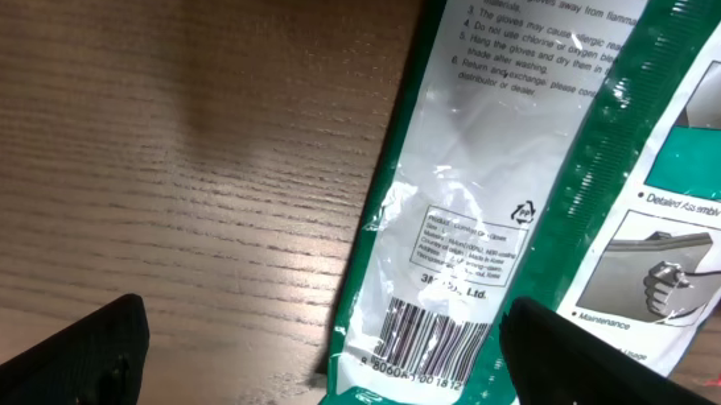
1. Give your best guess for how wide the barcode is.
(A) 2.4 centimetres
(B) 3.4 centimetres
(B) 3.4 centimetres
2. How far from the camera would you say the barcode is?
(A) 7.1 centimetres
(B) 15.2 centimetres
(B) 15.2 centimetres
